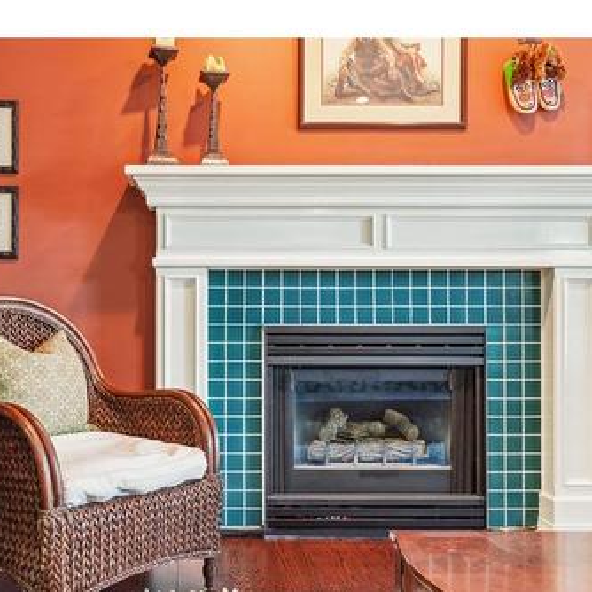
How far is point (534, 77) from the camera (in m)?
3.23
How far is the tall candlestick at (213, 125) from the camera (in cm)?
318.2
